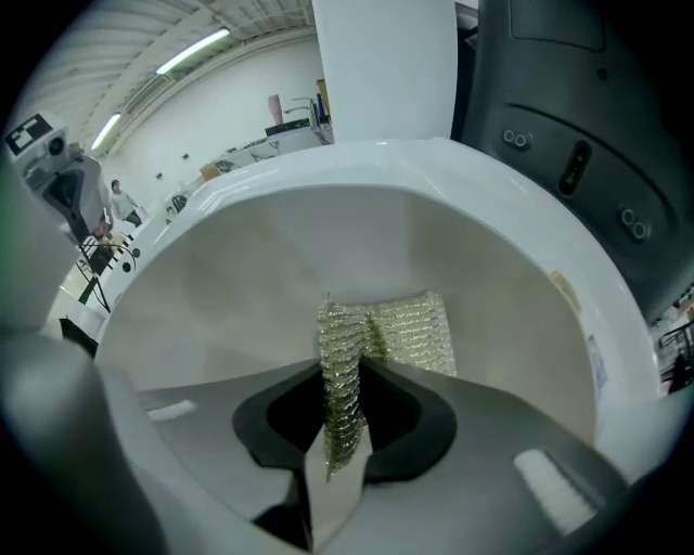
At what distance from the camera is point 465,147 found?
0.599ft

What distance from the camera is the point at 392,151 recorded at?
21.6cm

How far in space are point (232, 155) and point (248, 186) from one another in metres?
0.436

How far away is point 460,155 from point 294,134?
0.510 meters

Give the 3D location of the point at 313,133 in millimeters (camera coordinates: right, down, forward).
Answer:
(-108, -463, 435)

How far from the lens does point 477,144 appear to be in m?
0.227

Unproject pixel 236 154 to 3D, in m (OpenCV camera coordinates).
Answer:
(-0.387, -0.424, 0.435)

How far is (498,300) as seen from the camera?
6.4cm

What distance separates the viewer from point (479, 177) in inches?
5.64

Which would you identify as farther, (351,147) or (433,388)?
(351,147)

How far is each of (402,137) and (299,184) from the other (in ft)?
0.718

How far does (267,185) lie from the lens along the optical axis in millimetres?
214

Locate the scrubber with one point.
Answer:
(412, 332)

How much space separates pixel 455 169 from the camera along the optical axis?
0.164 meters

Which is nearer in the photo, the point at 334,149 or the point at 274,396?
the point at 274,396

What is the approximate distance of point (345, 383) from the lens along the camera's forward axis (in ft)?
0.288

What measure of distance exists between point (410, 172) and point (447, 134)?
0.197 meters

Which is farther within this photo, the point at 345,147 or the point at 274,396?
the point at 345,147
